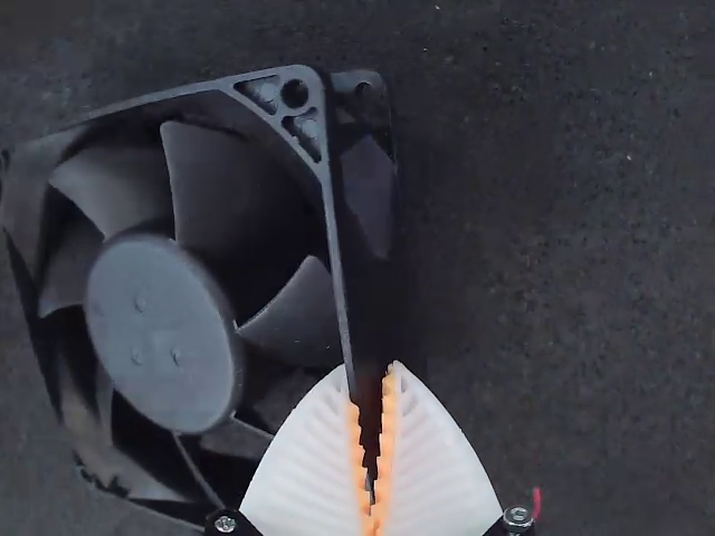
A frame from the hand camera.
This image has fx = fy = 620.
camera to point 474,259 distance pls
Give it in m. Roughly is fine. Roughly 0.14 metres from the viewpoint.
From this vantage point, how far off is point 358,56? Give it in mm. That's 128 millimetres.
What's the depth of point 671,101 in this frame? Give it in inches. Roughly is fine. 5 inches, roughly.
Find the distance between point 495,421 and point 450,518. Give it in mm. Approximately 63 millimetres.
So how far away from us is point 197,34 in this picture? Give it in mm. Close to 129 millimetres.
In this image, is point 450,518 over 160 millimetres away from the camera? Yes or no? No
